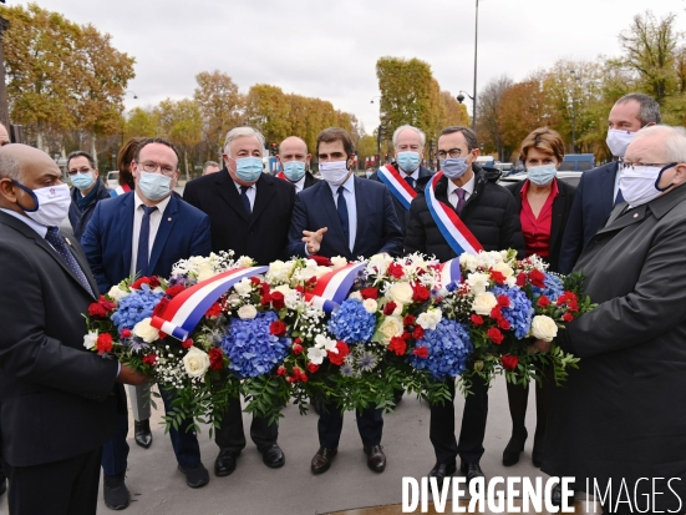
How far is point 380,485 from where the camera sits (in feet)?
11.8

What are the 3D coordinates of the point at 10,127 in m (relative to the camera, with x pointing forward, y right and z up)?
(8.31, -5.02, 1.96)

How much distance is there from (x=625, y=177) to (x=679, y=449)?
127 centimetres

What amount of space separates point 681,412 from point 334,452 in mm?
2324

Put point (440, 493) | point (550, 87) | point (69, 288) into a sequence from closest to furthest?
point (69, 288)
point (440, 493)
point (550, 87)

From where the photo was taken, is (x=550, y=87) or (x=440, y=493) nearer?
(x=440, y=493)

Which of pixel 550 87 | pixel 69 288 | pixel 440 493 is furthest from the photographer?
pixel 550 87

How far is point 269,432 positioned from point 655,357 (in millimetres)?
2651

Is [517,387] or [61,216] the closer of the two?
[61,216]

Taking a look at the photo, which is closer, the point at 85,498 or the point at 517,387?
the point at 85,498

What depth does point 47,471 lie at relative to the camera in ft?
7.62

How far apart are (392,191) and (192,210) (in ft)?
7.97

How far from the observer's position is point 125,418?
3.34m

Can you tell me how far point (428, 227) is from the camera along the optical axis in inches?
148

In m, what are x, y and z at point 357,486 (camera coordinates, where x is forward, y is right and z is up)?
(3.59, 0.10, -1.52)

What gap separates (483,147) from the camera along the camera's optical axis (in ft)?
215

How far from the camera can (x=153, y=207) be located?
3.58 meters

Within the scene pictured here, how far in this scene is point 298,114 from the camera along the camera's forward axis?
6548cm

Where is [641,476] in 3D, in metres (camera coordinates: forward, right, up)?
(2.48, 1.38, -1.01)

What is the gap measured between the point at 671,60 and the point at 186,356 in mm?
43891

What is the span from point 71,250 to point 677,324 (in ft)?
9.08

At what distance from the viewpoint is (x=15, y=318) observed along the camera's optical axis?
2104 millimetres

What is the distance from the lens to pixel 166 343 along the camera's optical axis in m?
2.39
